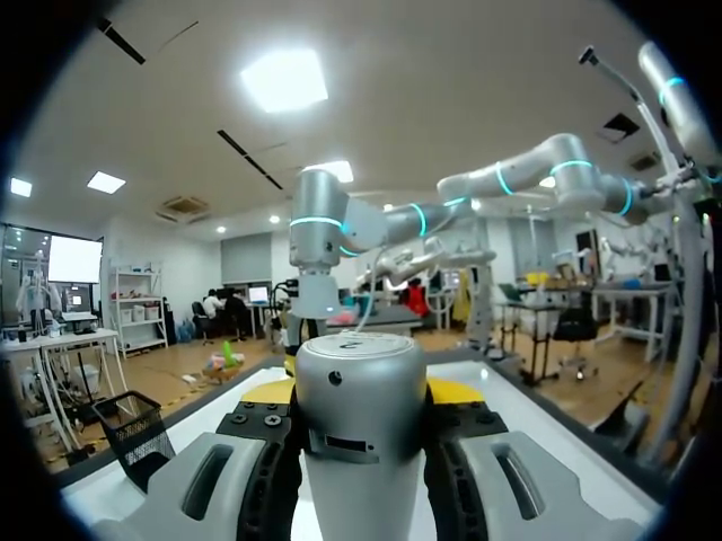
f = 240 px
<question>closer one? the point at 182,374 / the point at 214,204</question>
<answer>Looking at the point at 182,374 and the point at 214,204, the camera sits closer to the point at 182,374.</answer>
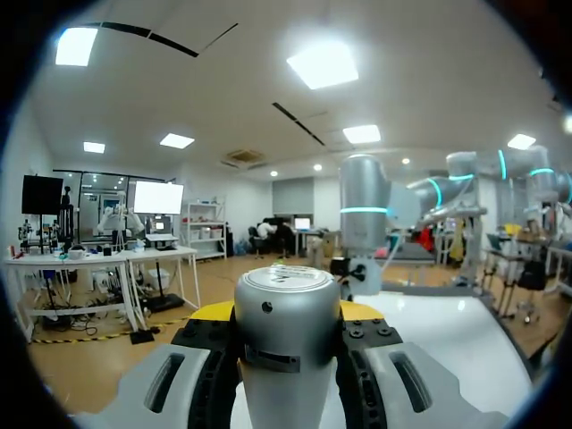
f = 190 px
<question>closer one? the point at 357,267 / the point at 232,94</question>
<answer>Looking at the point at 357,267 and the point at 232,94, the camera sits closer to the point at 357,267.</answer>
